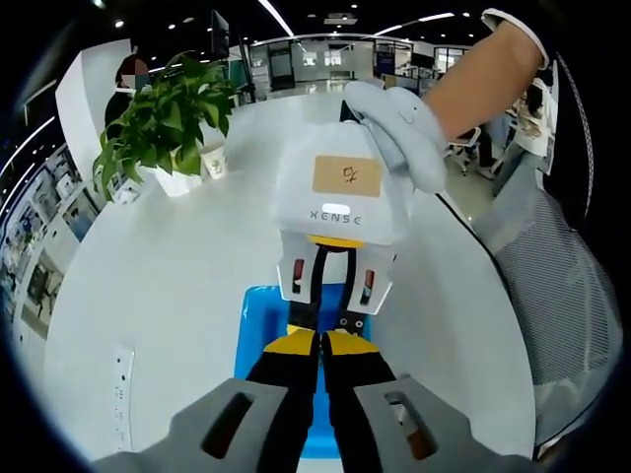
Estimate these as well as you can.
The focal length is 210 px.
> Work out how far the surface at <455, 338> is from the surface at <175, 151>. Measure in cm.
57.3 centimetres
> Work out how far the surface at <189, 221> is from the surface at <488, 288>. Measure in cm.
54.6 centimetres
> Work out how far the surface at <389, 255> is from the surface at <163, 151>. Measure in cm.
42.9 centimetres
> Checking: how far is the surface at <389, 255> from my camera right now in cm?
13.8 centimetres
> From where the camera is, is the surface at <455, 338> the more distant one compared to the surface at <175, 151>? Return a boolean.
False
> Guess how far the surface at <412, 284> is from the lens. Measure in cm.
24.8 centimetres
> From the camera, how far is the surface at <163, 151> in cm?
29.7 centimetres
